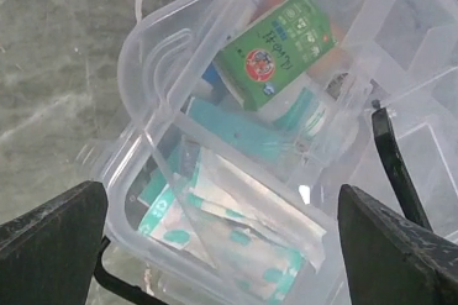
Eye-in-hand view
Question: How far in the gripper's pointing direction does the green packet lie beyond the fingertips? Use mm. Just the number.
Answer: 104

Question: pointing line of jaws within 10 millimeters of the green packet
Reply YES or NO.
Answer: NO

